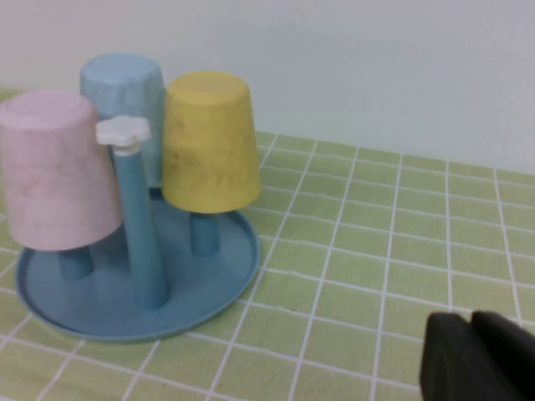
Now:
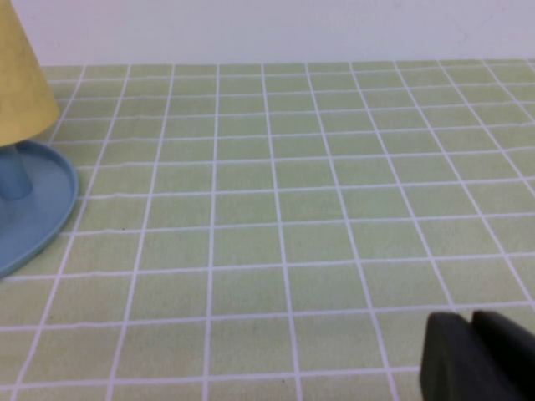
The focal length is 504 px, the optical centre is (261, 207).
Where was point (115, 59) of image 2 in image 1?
[305, 133]
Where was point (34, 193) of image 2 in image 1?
[220, 254]
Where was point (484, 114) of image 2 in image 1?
out of view
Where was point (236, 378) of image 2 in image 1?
out of view
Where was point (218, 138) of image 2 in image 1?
[395, 233]
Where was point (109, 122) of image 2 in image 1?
[291, 195]
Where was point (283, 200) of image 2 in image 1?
hidden
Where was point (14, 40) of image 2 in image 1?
[246, 127]
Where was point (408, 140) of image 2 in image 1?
out of view
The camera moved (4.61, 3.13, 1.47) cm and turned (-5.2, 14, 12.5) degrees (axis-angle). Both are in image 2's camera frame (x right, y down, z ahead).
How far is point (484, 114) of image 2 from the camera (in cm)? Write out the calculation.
Same point in image 1: out of view, so can't triangulate
Estimated depth ≈ 50.7 cm
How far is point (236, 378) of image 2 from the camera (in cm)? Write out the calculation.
Same point in image 1: out of view, so can't triangulate
Estimated depth ≈ 29.0 cm
